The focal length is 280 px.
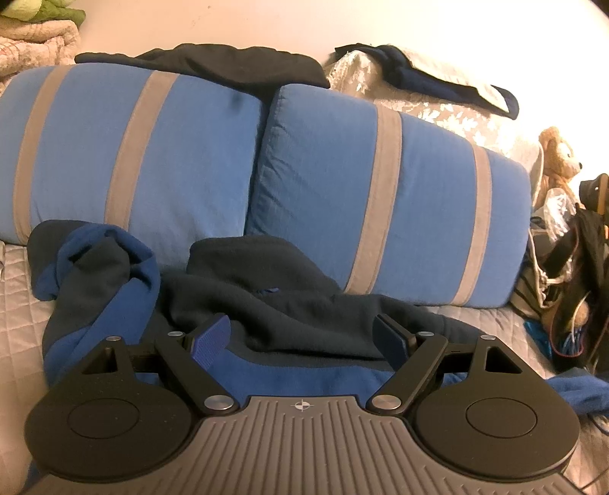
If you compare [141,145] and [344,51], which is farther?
[344,51]

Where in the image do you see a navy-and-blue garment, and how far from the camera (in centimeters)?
[265, 324], 26.8 centimeters

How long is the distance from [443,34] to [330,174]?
672mm

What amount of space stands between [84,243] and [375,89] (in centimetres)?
54.6

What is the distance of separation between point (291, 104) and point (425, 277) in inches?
13.54

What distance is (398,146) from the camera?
1.305ft

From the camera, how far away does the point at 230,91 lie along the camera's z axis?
369 mm

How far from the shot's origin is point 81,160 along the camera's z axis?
0.29 metres

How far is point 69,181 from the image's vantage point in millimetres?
290

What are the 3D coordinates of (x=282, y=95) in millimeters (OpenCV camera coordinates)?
(-29, -240, 379)

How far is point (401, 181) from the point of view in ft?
1.32

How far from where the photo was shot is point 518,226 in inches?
17.89

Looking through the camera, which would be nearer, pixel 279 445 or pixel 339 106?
pixel 279 445

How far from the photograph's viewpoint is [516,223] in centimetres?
45.3

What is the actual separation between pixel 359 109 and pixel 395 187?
0.14 metres

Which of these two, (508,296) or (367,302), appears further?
(508,296)

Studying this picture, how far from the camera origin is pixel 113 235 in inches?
10.67

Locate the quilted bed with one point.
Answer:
[19,334]

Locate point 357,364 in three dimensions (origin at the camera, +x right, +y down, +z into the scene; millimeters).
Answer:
(62, 122, 293)
